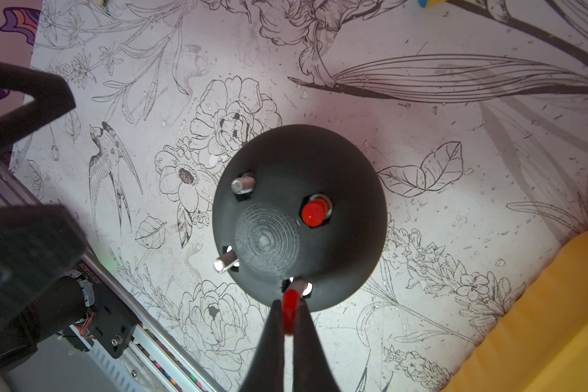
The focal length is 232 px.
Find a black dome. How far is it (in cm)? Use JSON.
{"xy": [338, 158], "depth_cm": 12.6}
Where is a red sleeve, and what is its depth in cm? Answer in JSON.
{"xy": [289, 309], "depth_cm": 9.3}
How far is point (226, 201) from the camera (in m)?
0.129
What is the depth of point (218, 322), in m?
0.276
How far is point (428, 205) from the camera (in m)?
0.195
